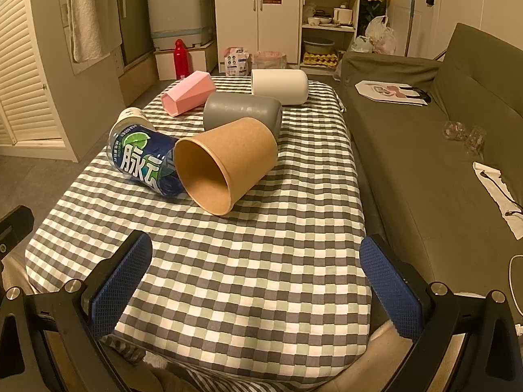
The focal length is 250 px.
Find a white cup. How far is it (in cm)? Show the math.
Position in the image: (279, 87)
Edges: (251, 87), (308, 87)
Apparent size = 308 - 251 = 57 px
Physical size ≈ 10.1 cm
Distance from the camera = focal length × physical size / apparent size = 250 × 10.1 / 57 = 44.3 cm
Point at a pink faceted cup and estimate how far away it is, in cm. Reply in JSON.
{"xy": [187, 98], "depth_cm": 42.5}
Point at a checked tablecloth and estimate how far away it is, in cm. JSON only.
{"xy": [257, 278], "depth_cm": 20.1}
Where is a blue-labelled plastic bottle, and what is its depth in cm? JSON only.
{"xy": [143, 159], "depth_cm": 25.2}
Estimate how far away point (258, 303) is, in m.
0.183
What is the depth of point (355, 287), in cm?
18.6
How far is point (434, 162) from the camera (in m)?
0.633
